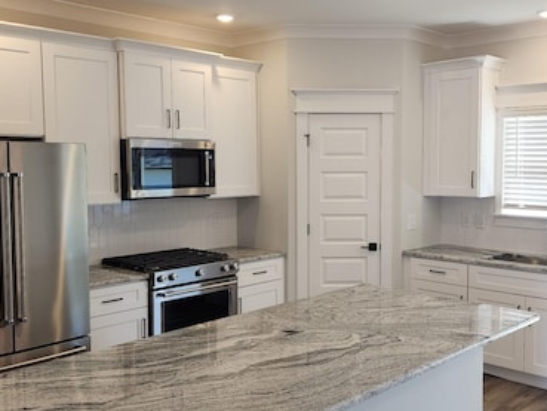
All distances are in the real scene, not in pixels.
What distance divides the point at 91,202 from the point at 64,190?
57 centimetres

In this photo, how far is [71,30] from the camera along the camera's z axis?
4356 mm

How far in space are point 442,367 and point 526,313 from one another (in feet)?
1.79

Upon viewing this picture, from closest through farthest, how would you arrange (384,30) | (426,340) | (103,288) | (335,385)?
(335,385)
(426,340)
(103,288)
(384,30)

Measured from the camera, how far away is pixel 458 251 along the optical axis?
5.06 m

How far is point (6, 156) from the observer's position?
335 centimetres

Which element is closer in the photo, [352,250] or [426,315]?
[426,315]

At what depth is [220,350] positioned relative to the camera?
2491 mm

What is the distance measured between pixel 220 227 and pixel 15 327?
2142 mm

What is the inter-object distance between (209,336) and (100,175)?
6.24 ft

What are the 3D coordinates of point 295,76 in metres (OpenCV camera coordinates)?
(0.18, -1.02, 4.91)

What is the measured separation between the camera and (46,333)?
140 inches

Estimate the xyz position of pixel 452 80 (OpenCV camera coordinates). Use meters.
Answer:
(1.44, -1.00, 4.95)

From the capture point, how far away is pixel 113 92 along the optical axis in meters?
4.26

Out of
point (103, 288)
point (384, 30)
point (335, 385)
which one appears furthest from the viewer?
point (384, 30)

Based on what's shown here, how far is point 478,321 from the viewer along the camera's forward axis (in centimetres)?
284

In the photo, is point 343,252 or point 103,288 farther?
point 343,252

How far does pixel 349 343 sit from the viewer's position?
8.38ft

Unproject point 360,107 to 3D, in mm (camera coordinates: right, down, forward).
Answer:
(695, -774, 4908)

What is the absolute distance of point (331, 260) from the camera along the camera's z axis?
499 cm

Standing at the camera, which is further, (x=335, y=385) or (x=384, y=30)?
(x=384, y=30)

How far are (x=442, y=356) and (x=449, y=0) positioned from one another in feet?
8.56

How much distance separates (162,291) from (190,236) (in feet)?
3.26
